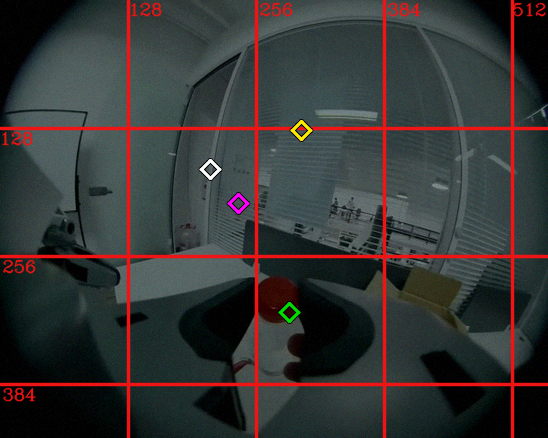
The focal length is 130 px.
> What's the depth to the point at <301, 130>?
52.1cm.
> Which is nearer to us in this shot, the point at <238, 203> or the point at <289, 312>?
The point at <289, 312>.
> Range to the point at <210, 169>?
78.8cm.
